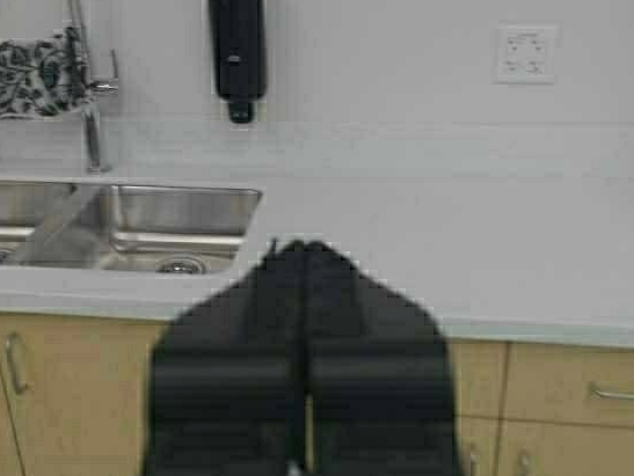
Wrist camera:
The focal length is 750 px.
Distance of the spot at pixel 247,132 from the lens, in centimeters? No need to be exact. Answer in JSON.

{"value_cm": 148}

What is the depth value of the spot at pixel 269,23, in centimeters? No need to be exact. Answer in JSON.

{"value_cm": 139}

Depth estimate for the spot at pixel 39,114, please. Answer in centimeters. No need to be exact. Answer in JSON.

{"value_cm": 136}

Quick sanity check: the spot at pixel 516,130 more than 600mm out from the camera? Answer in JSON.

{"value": true}

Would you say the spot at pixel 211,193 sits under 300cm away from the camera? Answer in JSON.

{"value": true}

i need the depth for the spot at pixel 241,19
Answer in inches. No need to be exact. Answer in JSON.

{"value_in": 52}

